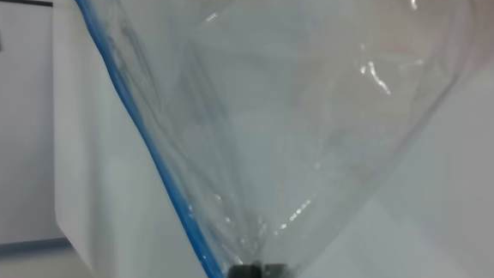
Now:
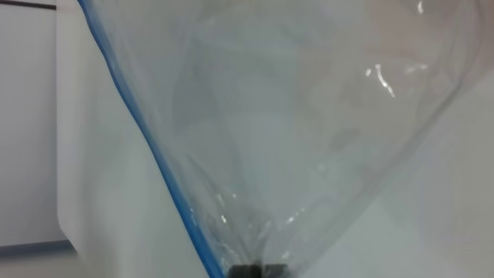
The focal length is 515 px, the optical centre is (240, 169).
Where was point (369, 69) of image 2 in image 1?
[363, 67]
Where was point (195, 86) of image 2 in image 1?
[192, 84]
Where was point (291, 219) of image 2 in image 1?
[288, 218]
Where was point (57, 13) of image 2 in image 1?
[53, 10]
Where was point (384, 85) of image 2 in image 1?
[378, 82]
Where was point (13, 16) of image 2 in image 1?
[10, 14]
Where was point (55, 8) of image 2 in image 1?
[52, 4]
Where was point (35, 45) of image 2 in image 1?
[32, 42]
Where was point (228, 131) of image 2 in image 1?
[225, 129]
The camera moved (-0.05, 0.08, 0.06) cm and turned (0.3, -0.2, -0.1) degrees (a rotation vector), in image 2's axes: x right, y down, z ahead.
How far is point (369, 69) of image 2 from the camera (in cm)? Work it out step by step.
In image 1: (363, 67)
Lens distortion: small
With the camera's turn undone = (363, 67) rotated by (-0.3, 0.2, 0.1) degrees = (365, 70)
Shift in x = 365 - 369 = -4 px, too small to triangulate
Estimated depth ≈ 24.4 cm
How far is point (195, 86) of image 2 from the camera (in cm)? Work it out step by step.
In image 1: (192, 84)
Lens distortion: small
With the camera's turn undone = (192, 84) rotated by (-0.3, 0.2, 0.1) degrees = (194, 87)
Shift in x = 194 - 195 = -1 px, too small to triangulate
Estimated depth ≈ 38.2 cm
